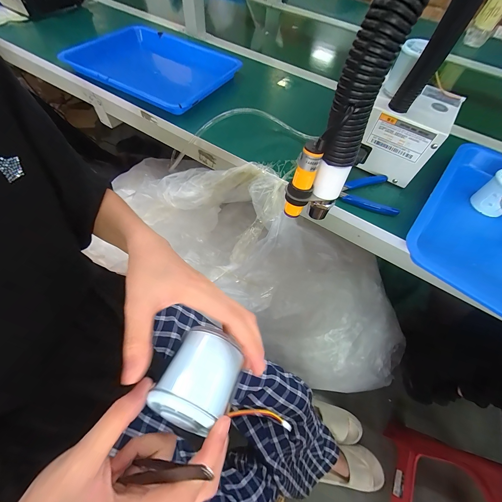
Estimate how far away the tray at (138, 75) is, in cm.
56.4
